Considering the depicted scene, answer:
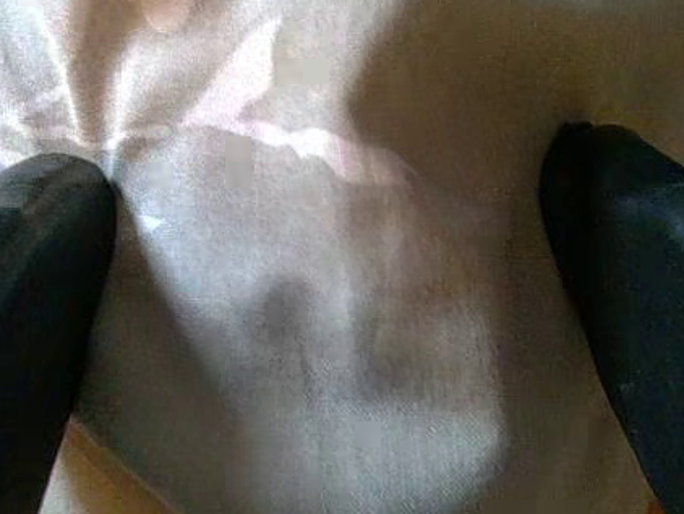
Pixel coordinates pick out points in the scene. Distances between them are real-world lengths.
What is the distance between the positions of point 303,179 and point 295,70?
0.043 feet

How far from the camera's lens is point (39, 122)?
0.302 ft

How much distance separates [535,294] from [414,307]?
1.9 cm

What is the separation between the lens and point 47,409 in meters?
0.074

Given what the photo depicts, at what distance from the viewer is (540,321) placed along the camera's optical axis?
89 mm

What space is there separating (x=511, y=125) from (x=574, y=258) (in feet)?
0.064

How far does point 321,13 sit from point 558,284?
4.8cm

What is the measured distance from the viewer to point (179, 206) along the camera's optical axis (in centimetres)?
8.7

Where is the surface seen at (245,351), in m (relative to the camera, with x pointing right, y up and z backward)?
(-0.013, -0.012, -0.086)

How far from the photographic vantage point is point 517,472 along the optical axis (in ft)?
0.289

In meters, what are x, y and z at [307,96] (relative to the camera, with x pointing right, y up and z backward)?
(-0.004, 0.019, -0.078)

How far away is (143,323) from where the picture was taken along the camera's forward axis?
8.8cm

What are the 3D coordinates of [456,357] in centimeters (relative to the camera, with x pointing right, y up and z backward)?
(1.5, -1.3, -8.4)

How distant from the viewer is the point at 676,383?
6.8cm

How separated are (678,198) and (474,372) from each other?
3.2 cm

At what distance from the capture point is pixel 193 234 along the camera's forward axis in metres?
0.087

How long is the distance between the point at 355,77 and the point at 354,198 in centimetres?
1.4

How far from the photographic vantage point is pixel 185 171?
8.6 cm
